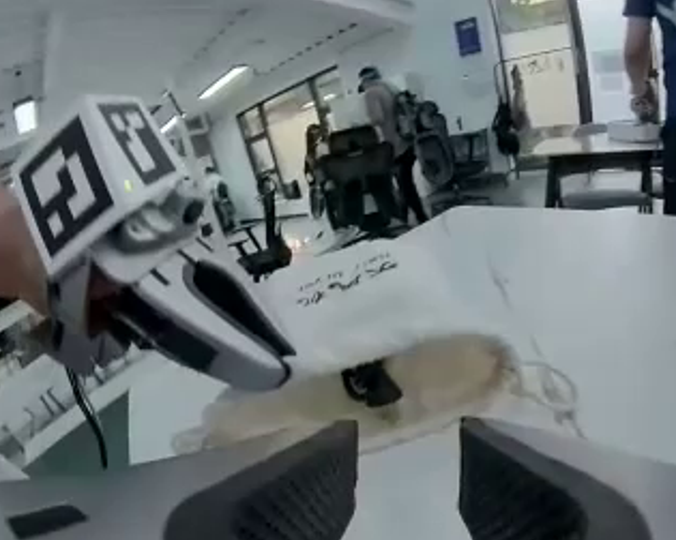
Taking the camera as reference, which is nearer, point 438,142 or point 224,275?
point 224,275

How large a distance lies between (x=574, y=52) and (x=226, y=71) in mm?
4438

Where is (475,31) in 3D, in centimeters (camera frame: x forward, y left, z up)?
(326.7, -160.7, 306.2)

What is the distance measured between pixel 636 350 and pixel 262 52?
5.500 meters

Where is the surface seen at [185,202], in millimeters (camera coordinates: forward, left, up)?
(203, 98, 42)

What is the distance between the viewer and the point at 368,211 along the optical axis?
242.3 centimetres

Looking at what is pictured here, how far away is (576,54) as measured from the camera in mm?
2714

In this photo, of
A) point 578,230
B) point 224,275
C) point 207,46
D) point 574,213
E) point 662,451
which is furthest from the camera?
point 207,46

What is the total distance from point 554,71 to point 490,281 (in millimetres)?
4267

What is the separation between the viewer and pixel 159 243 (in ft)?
0.628

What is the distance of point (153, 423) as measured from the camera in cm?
33.4

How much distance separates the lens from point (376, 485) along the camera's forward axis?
0.636 feet

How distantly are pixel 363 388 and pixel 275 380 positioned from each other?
6.9cm

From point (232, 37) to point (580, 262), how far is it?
180.89 inches

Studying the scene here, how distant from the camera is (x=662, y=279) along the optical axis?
23.8cm

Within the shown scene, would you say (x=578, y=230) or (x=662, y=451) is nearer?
(x=662, y=451)

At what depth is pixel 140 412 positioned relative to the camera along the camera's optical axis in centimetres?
36.1

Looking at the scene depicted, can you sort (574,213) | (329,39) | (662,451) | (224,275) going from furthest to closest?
(329,39)
(574,213)
(224,275)
(662,451)

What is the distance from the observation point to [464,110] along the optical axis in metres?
3.797

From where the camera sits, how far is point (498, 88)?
3.408 meters

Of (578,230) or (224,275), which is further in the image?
(578,230)

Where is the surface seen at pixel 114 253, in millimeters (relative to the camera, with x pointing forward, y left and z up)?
(166, 121, 8)

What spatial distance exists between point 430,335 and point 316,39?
18.268 ft
